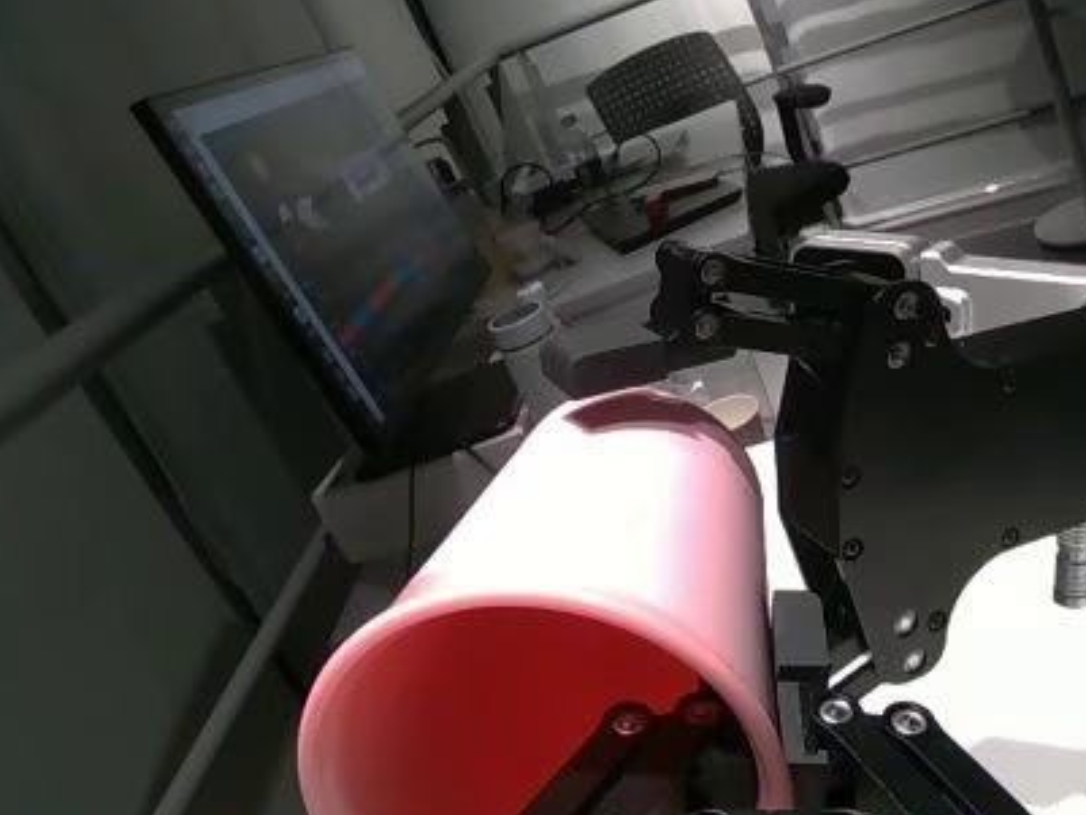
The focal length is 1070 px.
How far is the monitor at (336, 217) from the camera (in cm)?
111.6
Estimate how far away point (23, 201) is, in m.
1.242
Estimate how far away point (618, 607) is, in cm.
13.1
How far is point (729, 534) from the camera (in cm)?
17.0
